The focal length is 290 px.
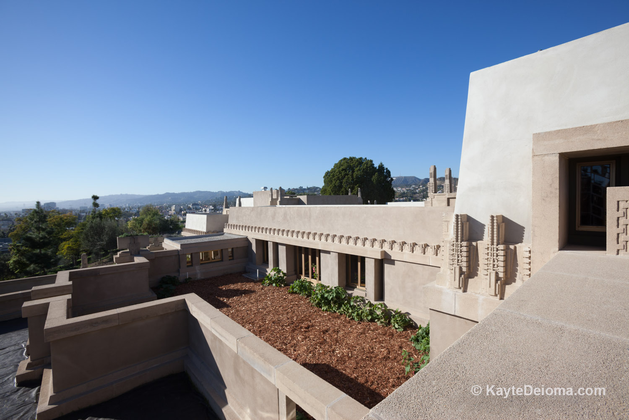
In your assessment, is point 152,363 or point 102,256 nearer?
point 152,363

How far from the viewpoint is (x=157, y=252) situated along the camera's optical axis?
1563cm

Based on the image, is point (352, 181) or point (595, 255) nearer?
point (595, 255)

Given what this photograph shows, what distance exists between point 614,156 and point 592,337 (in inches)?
214

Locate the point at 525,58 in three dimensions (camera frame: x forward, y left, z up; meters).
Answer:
(5.96, -4.28, 3.07)

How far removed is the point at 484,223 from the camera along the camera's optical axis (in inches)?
254

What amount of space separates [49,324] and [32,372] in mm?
3063

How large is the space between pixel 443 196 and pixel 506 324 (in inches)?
360

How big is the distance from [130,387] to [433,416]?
722cm

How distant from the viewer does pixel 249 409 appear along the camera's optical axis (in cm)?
497

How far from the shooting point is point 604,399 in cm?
157

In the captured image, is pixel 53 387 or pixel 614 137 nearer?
pixel 614 137

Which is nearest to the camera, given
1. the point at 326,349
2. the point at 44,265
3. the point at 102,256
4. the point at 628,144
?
the point at 628,144

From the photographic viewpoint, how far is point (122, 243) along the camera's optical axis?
15430 mm

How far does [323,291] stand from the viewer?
1221cm

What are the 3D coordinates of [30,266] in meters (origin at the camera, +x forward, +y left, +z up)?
(28.86, 27.90, -5.58)

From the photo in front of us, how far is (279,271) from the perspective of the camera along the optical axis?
605 inches

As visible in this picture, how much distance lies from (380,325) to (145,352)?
707 cm

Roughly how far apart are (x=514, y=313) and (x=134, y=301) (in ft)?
44.5

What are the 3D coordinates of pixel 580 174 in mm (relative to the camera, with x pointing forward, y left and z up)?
(6129, -5557, 748)

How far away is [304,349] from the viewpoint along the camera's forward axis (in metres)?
8.62

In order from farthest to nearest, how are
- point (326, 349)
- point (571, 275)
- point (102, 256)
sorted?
point (102, 256) > point (326, 349) > point (571, 275)

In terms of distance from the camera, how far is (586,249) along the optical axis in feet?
17.7
